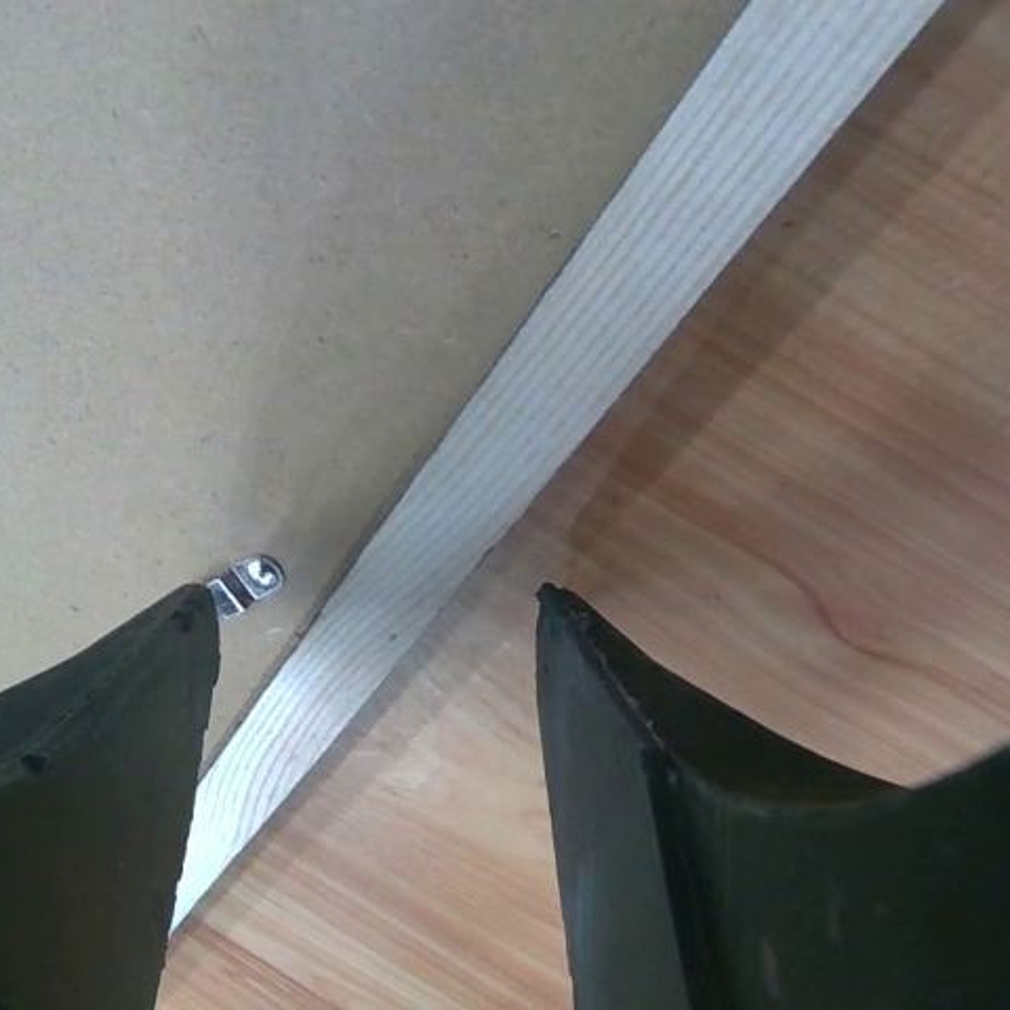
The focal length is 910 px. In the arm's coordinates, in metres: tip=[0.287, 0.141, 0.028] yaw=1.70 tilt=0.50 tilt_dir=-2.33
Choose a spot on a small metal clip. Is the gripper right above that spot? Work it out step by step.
Small metal clip: at (251, 579)
Spot straight below the gripper: (372, 597)
Offset right in the picture ≈ -0.028 m
Offset up in the picture ≈ -0.008 m
Picture right, in the arm's axes = (cos(yaw), sin(yaw)) = (cos(1.70), sin(1.70)) = (-0.129, 0.992)
Picture up, in the arm's axes = (-sin(yaw), cos(yaw)) = (-0.992, -0.129)
Move = offset right × picture right + offset up × picture up = -0.028 × (-0.129, 0.992) + (-0.008) × (-0.992, -0.129) = (0.012, -0.027) m
Goal = tip + move = (0.287, 0.141) + (0.012, -0.027) = (0.299, 0.114) m
Distance to move = √(0.012² + (-0.027)²) = 0.030 m
Lined up (within 0.02 m)? 0.030 ≥ 0.02, so no
